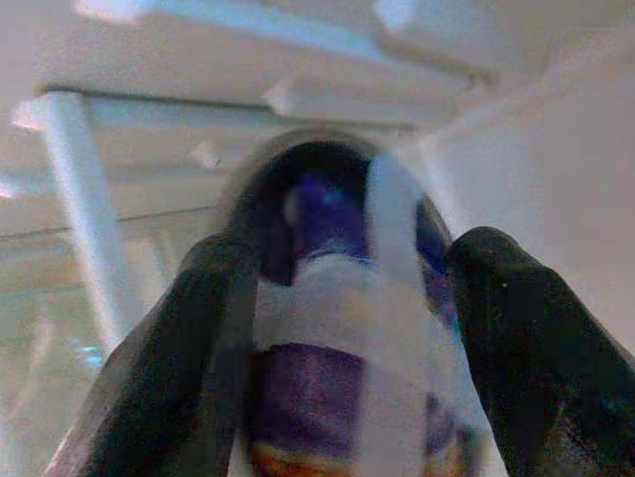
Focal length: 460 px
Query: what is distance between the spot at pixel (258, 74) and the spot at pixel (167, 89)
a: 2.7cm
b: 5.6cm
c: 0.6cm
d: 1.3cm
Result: a
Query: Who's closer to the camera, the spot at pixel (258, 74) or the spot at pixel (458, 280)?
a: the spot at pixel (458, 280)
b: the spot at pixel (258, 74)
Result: a
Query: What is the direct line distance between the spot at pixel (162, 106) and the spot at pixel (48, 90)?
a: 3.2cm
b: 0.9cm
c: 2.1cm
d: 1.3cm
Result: a
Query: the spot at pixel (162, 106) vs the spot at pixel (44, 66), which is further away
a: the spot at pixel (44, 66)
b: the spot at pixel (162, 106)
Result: b
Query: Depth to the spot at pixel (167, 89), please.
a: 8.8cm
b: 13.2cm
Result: b
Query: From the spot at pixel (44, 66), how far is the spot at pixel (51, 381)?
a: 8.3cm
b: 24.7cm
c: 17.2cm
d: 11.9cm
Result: b
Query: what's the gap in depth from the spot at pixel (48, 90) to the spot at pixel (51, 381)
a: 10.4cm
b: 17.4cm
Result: b
